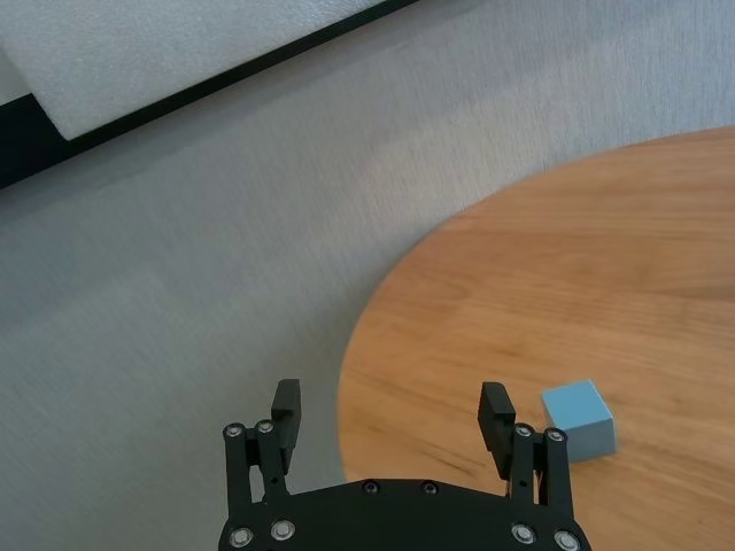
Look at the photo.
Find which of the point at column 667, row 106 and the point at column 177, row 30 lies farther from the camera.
the point at column 667, row 106
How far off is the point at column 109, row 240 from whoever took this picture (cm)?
44.6 cm
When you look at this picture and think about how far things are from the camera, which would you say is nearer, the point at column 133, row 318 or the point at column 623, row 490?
the point at column 623, row 490
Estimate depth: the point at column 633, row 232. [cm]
40.8 cm
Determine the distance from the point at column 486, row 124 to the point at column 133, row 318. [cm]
45.8 cm
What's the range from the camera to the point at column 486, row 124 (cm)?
53.6 cm
